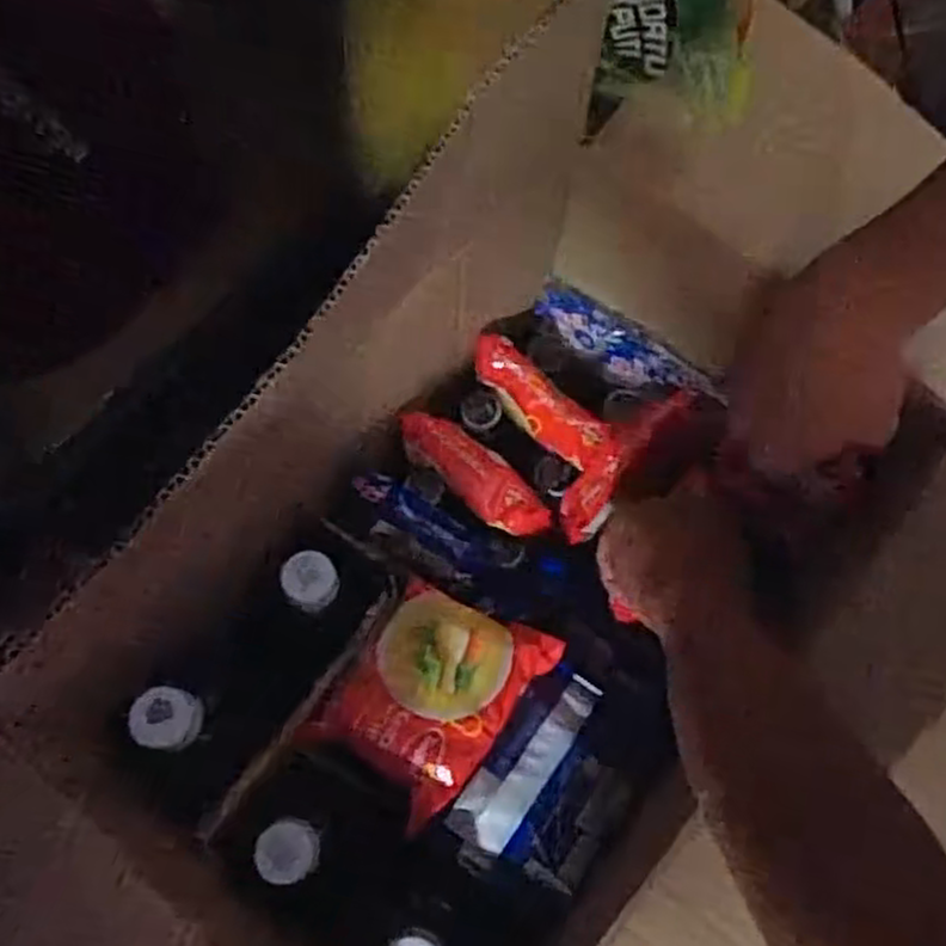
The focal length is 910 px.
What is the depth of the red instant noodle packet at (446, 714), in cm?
52.1
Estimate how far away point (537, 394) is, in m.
0.599
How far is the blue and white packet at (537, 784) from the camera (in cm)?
50.8
